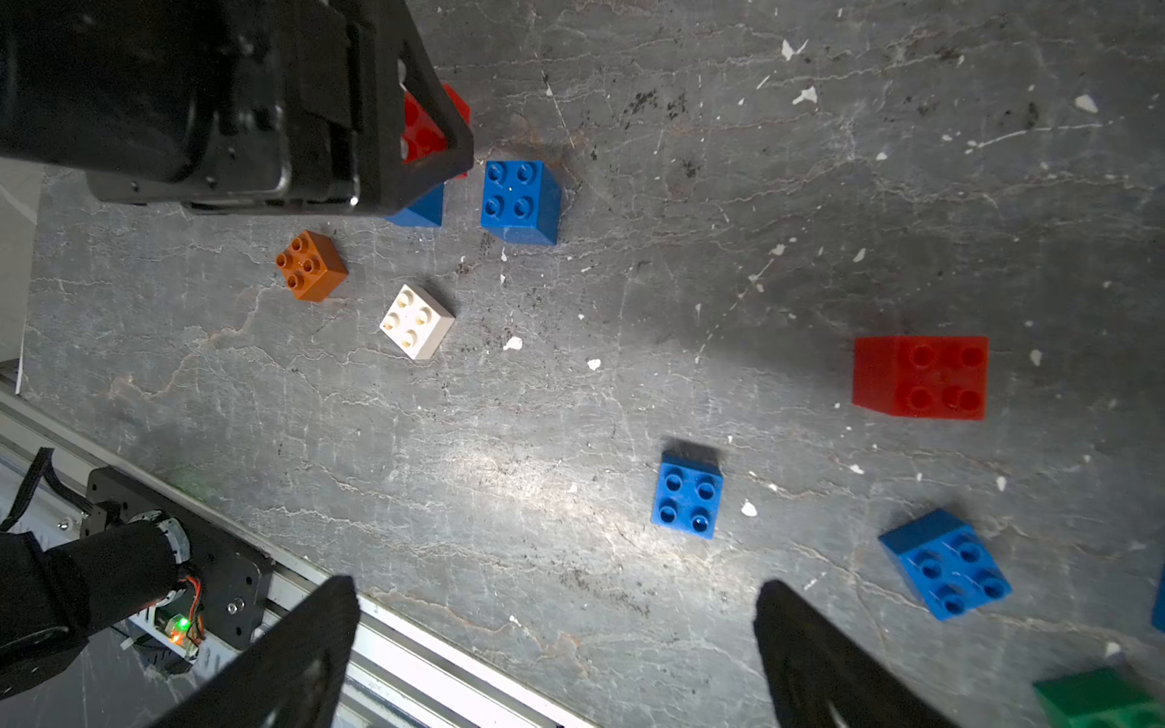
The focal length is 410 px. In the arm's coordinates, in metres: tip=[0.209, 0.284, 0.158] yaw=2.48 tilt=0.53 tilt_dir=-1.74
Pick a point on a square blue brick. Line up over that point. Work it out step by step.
Square blue brick: pixel (689, 486)
Spot straight below the gripper: (631, 457)
Gap right in the picture ≈ 0.032 m
Gap up in the picture ≈ -0.008 m
Picture right, in the arm's axes = (cos(yaw), sin(yaw)) = (cos(2.48), sin(2.48)) = (-0.789, 0.614)
Picture up, in the arm's axes = (-sin(yaw), cos(yaw)) = (-0.614, -0.789)
Move = gap right · picture right + gap up · picture up = 0.032 · (-0.789, 0.614) + (-0.008) · (-0.614, -0.789) = (-0.020, 0.026) m
Target = tip + move = (0.209, 0.284) + (-0.020, 0.026) = (0.189, 0.310) m
Length of the move = √((-0.020)² + 0.026²) = 0.033 m
Lined up before moving (within 0.02 m)? 0.033 ≥ 0.02, so no
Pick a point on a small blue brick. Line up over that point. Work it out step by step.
Small blue brick: pixel (944, 562)
Spot straight below the gripper: (631, 457)
Gap right in the picture ≈ 0.141 m
Gap up in the picture ≈ -0.032 m
Picture right, in the arm's axes = (cos(yaw), sin(yaw)) = (cos(2.48), sin(2.48)) = (-0.789, 0.614)
Picture up, in the arm's axes = (-sin(yaw), cos(yaw)) = (-0.614, -0.789)
Move = gap right · picture right + gap up · picture up = 0.141 · (-0.789, 0.614) + (-0.032) · (-0.614, -0.789) = (-0.092, 0.112) m
Target = tip + move = (0.209, 0.284) + (-0.092, 0.112) = (0.117, 0.396) m
Length of the move = √((-0.092)² + 0.112²) = 0.145 m
Lined up before moving (within 0.02 m)? 0.145 ≥ 0.02, so no
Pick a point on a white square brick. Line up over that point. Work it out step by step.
White square brick: pixel (418, 322)
Spot straight below the gripper: (631, 457)
Gap right in the picture ≈ -0.125 m
Gap up in the picture ≈ 0.073 m
Picture right, in the arm's axes = (cos(yaw), sin(yaw)) = (cos(2.48), sin(2.48)) = (-0.789, 0.614)
Picture up, in the arm's axes = (-sin(yaw), cos(yaw)) = (-0.614, -0.789)
Move = gap right · picture right + gap up · picture up = -0.125 · (-0.789, 0.614) + 0.073 · (-0.614, -0.789) = (0.054, -0.134) m
Target = tip + move = (0.209, 0.284) + (0.054, -0.134) = (0.263, 0.150) m
Length of the move = √(0.054² + (-0.134)²) = 0.144 m
Lined up before moving (within 0.02 m)? 0.144 ≥ 0.02, so no
